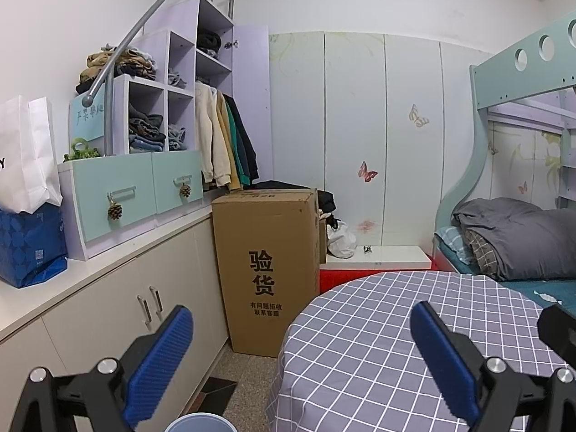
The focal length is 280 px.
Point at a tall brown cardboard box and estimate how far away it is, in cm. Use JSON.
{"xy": [266, 231], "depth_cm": 119.3}
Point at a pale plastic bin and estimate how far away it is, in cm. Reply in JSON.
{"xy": [192, 431], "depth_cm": 70.3}
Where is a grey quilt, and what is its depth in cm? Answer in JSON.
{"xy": [537, 244], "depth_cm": 103.6}
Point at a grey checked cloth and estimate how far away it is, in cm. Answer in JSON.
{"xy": [355, 402], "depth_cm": 31.6}
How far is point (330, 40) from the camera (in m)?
1.555
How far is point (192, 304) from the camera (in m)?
1.075
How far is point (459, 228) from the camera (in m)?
1.579
